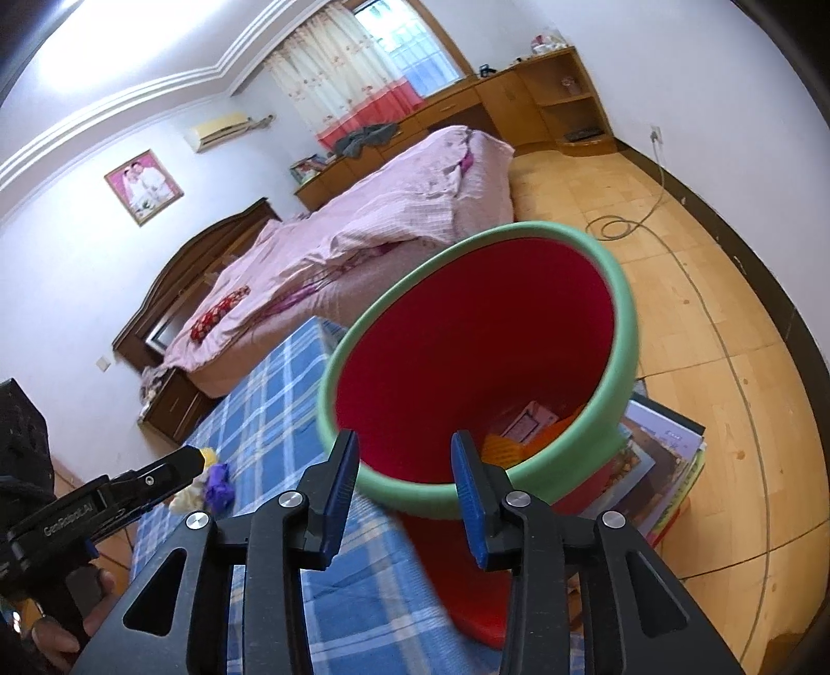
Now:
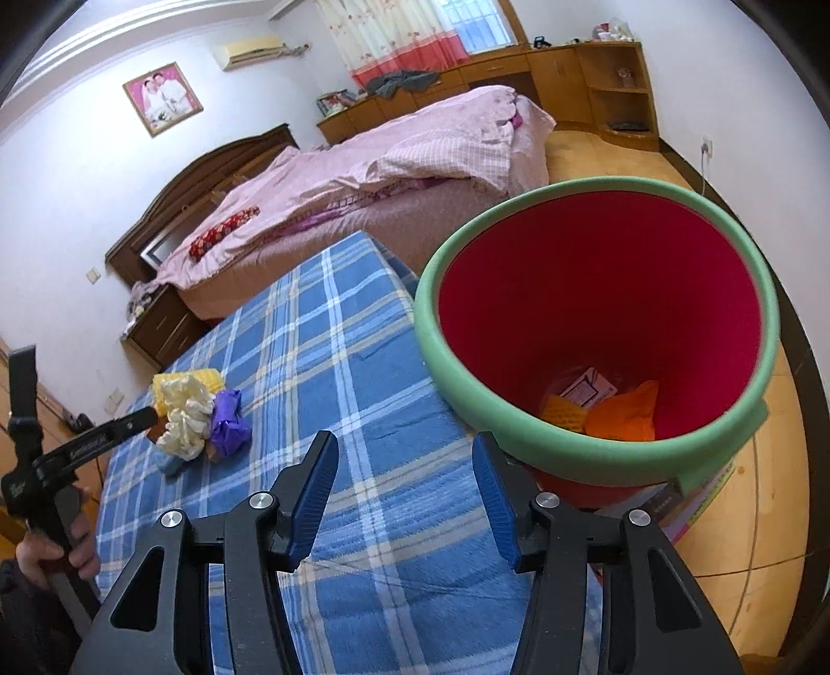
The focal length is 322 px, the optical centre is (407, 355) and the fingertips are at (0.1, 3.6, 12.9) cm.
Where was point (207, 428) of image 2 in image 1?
[203, 492]
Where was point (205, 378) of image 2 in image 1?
[204, 454]
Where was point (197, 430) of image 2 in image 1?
[196, 494]
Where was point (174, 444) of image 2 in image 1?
[182, 506]
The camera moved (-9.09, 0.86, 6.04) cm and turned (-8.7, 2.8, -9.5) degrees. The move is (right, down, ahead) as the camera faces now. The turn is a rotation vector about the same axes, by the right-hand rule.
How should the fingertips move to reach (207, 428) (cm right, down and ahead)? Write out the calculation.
In image 1: (203, 492)
Lens distortion: too large to triangulate
Depth by eye ~ 21.4 cm
Right of the camera ~ -15.9 cm
Down from the camera ~ 5.8 cm
From the fingertips = (right, down, depth) - fingertips = (-15.9, 5.8, 21.4) - (0.1, 3.6, 12.9) = (-16.0, 2.2, 8.5) cm
Would closing now pinch that exact spot? no
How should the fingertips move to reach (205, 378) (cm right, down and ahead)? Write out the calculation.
In image 1: (204, 454)
Lens distortion: too large to triangulate
Depth by eye ~ 28.4 cm
Right of the camera ~ -21.0 cm
Down from the camera ~ 2.4 cm
From the fingertips = (right, down, depth) - fingertips = (-21.0, 2.4, 28.4) - (0.1, 3.6, 12.9) = (-21.1, -1.2, 15.5) cm
Would closing now pinch that exact spot? no
